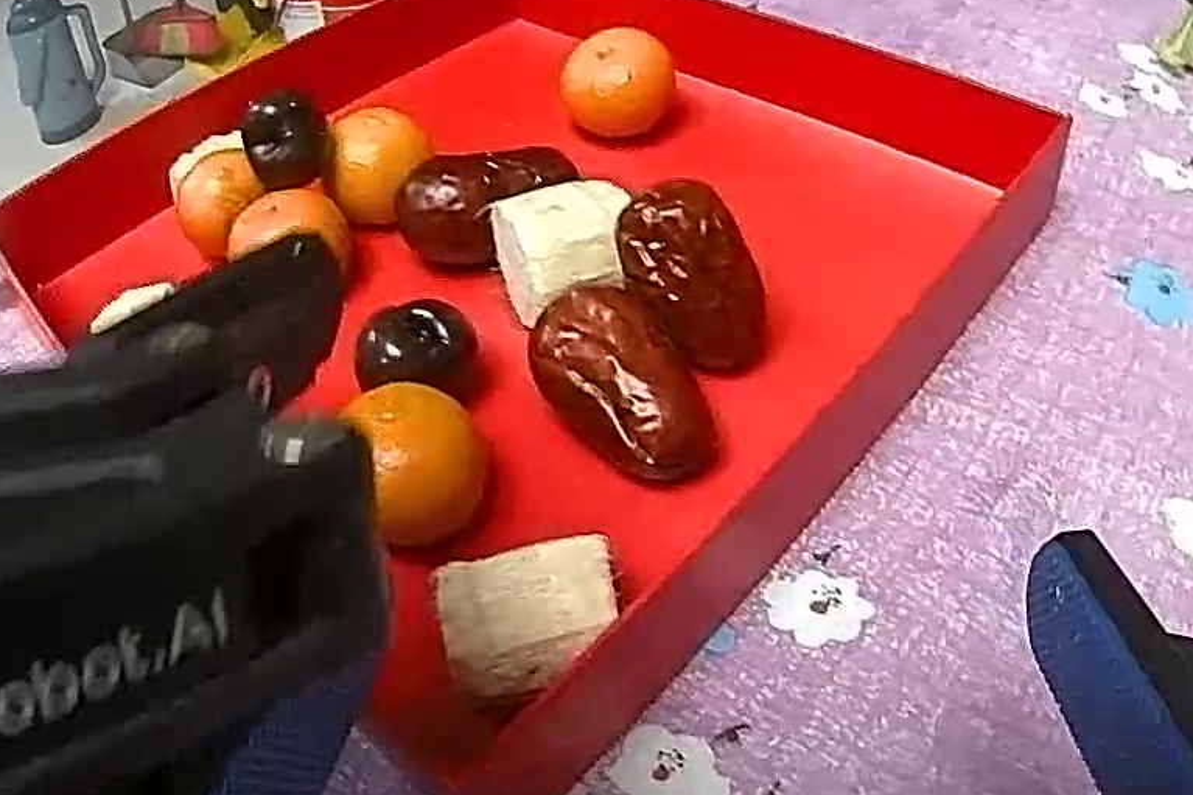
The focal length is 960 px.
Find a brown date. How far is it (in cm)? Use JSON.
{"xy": [613, 374], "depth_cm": 19.6}
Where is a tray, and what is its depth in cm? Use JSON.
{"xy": [881, 184], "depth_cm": 29.0}
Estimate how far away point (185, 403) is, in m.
0.078
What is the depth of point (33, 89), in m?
1.714
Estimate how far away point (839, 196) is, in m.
0.286
